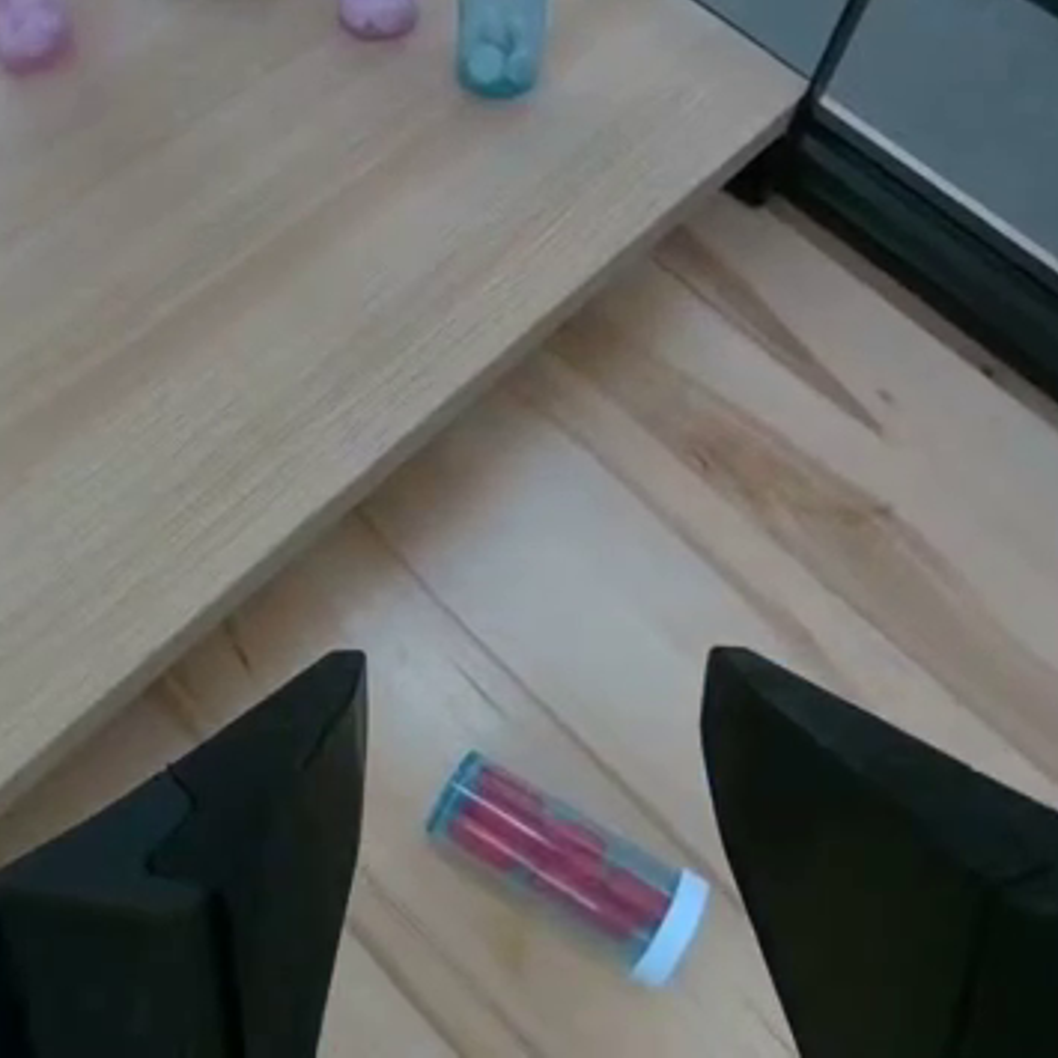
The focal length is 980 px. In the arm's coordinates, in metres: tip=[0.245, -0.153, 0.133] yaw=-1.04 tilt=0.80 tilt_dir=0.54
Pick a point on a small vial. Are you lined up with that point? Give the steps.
Small vial: at (505, 824)
Spot straight below the gripper: (503, 841)
Offset right in the picture ≈ 0.000 m
Offset up in the picture ≈ 0.004 m
Picture right, in the arm's axes = (cos(yaw), sin(yaw)) = (cos(-1.04), sin(-1.04)) = (0.506, -0.862)
Picture up, in the arm's axes = (-sin(yaw), cos(yaw)) = (0.862, 0.506)
Move = offset right * picture right + offset up * picture up = 0.000 * (0.506, -0.862) + 0.004 * (0.862, 0.506) = (0.003, 0.002) m
Target = tip + move = (0.245, -0.153) + (0.003, 0.002) = (0.248, -0.151) m
Length of the move = sqrt(0.003^2 + 0.002^2) = 0.004 m
Lined up (within 0.02 m)? 0.004 < 0.02, so yes
